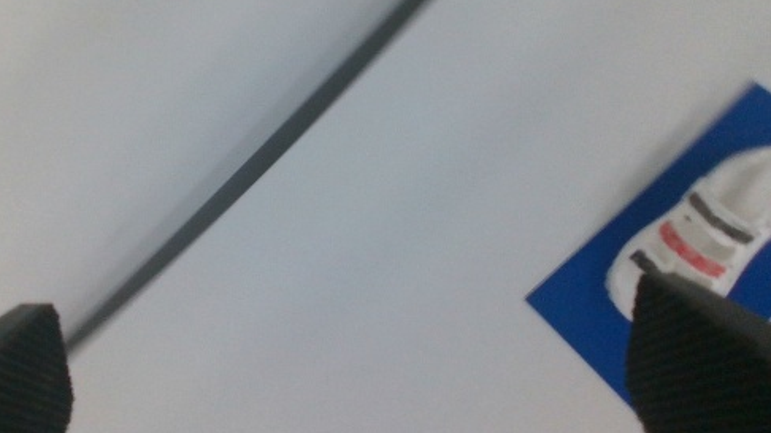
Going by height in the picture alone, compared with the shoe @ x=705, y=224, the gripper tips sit lower.
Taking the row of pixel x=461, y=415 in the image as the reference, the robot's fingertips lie above it.
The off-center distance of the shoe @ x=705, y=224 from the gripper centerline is 22 cm to the right.
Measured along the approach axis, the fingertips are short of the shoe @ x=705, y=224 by 28 cm.
